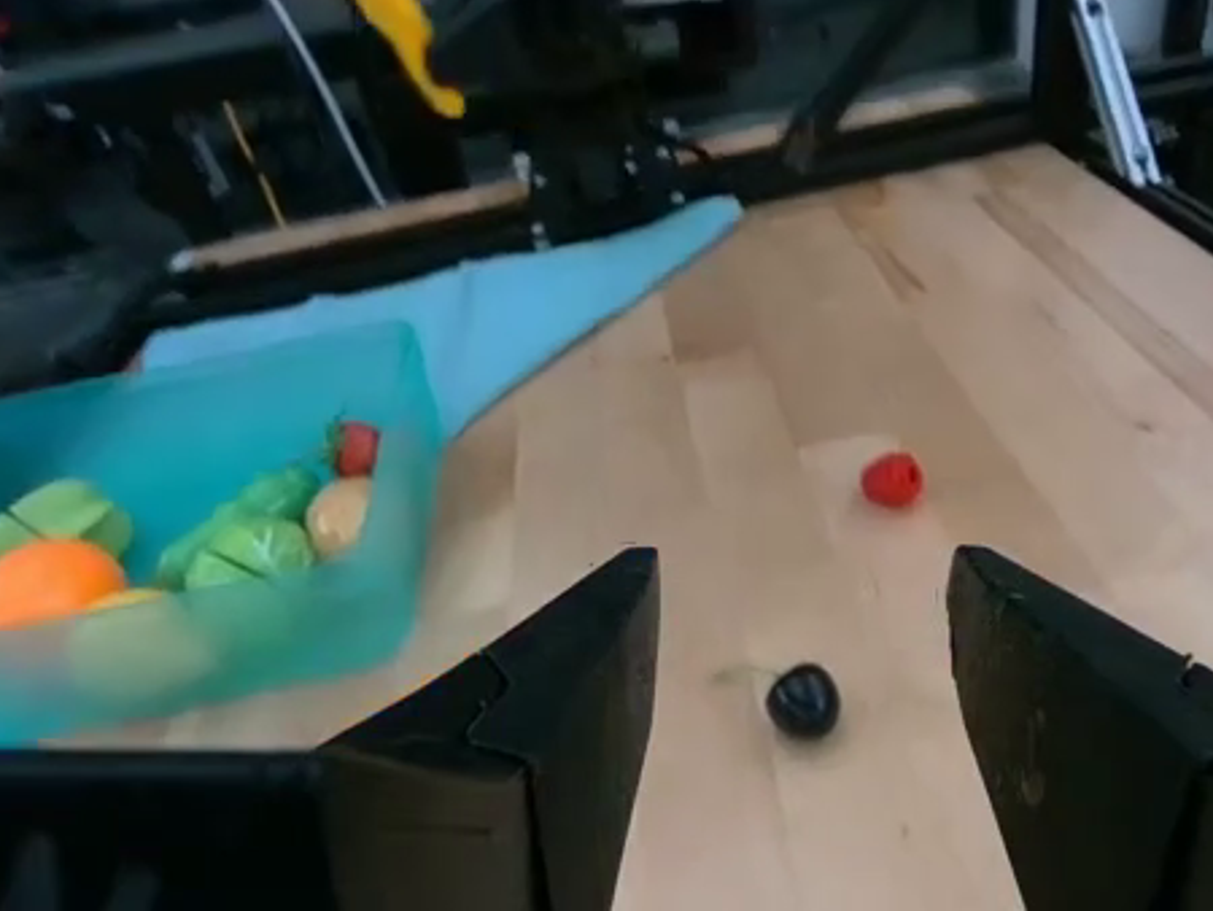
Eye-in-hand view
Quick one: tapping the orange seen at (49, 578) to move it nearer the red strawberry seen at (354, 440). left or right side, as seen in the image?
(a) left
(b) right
a
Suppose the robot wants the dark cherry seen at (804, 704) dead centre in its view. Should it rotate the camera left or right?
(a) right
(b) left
a
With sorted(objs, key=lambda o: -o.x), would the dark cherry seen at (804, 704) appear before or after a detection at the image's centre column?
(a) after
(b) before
b
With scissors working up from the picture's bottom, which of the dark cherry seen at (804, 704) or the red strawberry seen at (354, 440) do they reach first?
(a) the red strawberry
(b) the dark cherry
b
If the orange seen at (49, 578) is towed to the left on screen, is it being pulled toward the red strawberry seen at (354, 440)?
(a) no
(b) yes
a
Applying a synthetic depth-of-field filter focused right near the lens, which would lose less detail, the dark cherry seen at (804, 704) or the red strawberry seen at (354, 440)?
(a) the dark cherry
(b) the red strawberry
a
